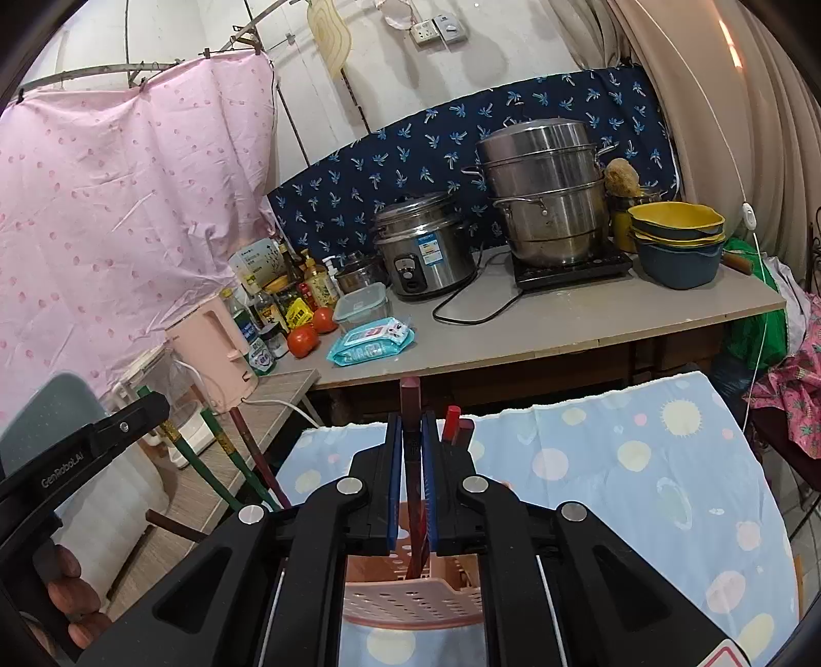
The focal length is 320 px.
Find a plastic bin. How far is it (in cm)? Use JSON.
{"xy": [369, 304], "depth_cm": 79.1}
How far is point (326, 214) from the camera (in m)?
1.098
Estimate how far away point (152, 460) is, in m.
0.551
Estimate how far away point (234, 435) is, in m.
0.546
